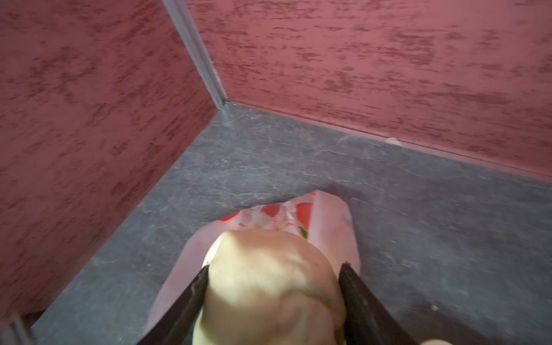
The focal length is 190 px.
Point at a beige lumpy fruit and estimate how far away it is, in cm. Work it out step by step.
Location: (274, 298)
Opposite edges: (207, 287), (339, 287)
Size in pixels = 339 - 207 = 132 px
Actual size ≈ 5.4 cm
Depth = focal length · actual size / size in pixels = 190 · 5.4 / 132 = 7.8 cm
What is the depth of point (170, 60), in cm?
55.1
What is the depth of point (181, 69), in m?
0.585
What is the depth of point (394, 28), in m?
0.321
